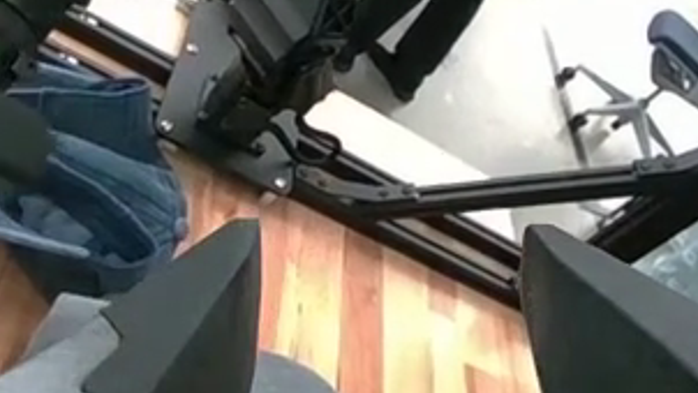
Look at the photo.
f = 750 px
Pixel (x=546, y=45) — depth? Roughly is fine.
3.95 metres
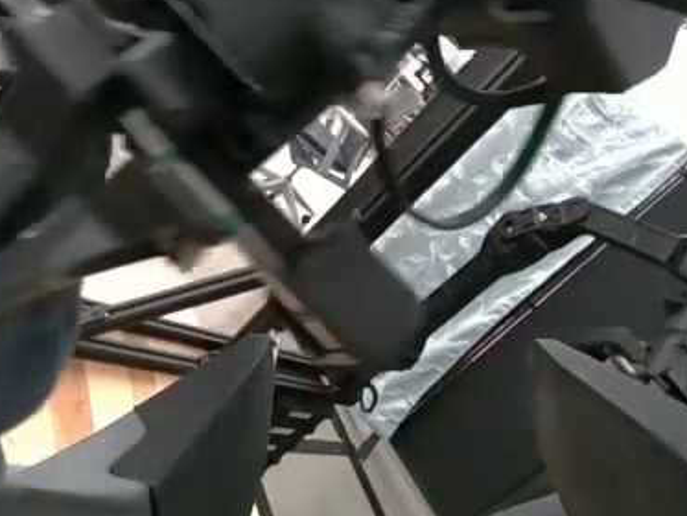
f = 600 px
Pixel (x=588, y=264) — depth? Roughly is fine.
2.21 metres
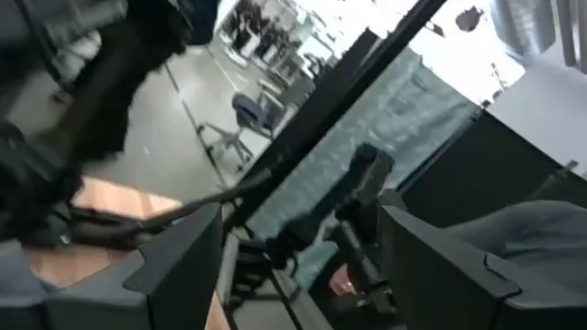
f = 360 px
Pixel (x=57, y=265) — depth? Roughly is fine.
0.54 metres
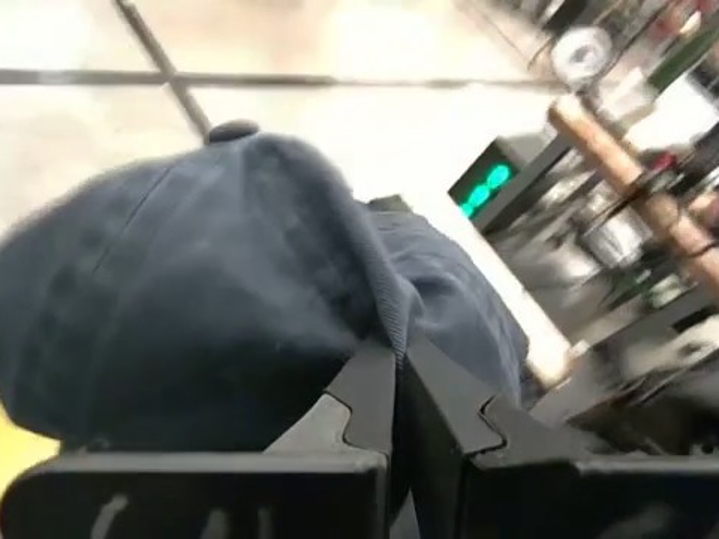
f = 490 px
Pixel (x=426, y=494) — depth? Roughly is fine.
0.08 metres
